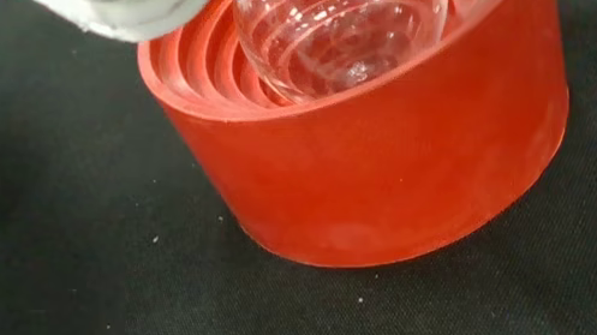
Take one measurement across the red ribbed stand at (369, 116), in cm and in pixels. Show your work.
Real size ~ 9.1 cm
Endpoints: (174, 124), (567, 109)
Size in pixels = sqrt((567 - 174)**2 + (124 - 109)**2) = 393 px
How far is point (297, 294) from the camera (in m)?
0.175
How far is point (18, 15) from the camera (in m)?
0.333
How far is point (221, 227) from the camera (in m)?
0.199
